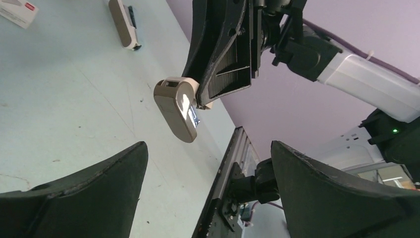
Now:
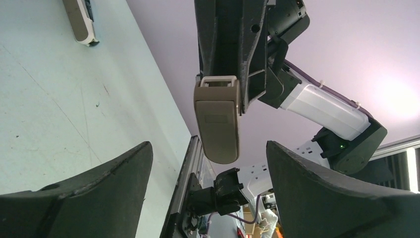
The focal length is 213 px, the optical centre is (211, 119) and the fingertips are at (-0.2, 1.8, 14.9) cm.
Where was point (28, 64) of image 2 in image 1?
[86, 70]
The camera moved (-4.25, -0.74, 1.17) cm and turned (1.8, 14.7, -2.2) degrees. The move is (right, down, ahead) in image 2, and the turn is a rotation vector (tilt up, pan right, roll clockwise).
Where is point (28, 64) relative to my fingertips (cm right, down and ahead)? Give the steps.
Match in image 1: (86, 70)
Lens distortion: small
With the camera's turn undone = (86, 70) rotated by (-1.8, -14.7, 2.2) degrees = (1, 60)
Shift in x = 1 - 28 = -27 px
Pixels from centre = 1 - 211 = -210 px
Depth = (focal length × move right - pixels from centre × move ahead) / shift = (213 × (-4.25) - (-210) × 1.17) / (-27) = (-905.25 - (-245.7)) / (-27) = -659.55 / (-27) = 24.4 cm
Right of the camera ≈ -21.1 cm
Down from the camera ≈ -6.4 cm
Offset = (right, down, depth) - fingertips = (-21.1, -6.4, 24.4) - (-0.2, 1.8, 14.9) = (-20.9, -8.2, 9.5) cm
Between the fingers? no
